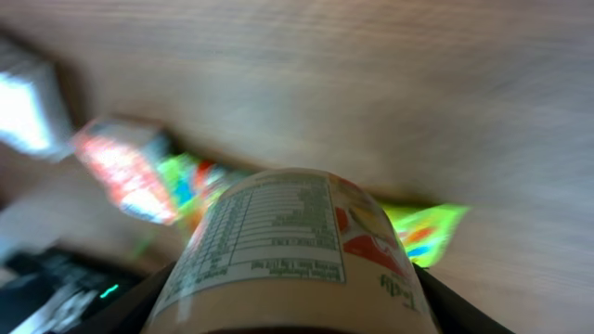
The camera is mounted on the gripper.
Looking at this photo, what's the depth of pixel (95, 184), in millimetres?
Close to 286 mm.
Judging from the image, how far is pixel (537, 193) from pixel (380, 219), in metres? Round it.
I get 0.11 m.
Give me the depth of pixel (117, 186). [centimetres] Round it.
22 cm.
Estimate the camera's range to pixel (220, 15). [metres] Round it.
That's 0.13 m.
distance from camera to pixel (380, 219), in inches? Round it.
Its depth is about 3 in.
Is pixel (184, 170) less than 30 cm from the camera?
Yep.
